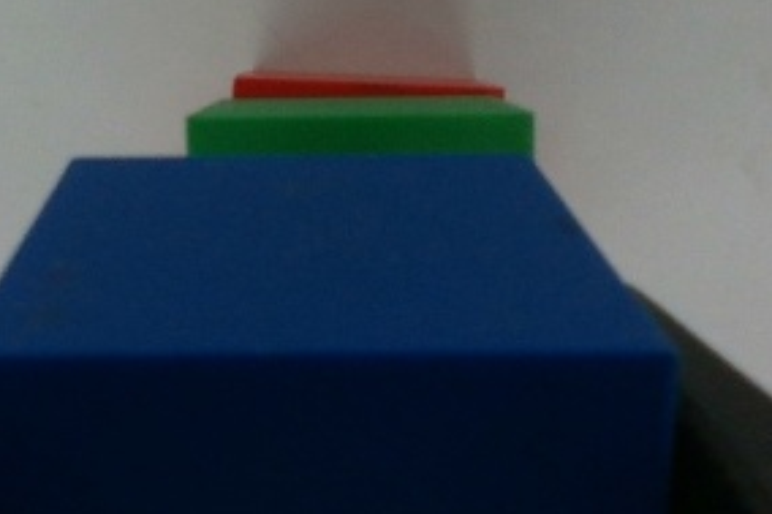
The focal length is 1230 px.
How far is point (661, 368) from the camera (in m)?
0.096
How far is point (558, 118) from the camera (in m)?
0.266
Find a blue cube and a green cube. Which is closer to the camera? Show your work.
Blue cube: at (319, 363), depth ≈ 9.4 cm
Green cube: at (246, 126), depth ≈ 19.8 cm
Depths: 9.4 < 19.8
Closer to the camera: blue cube
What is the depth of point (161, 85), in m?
0.270
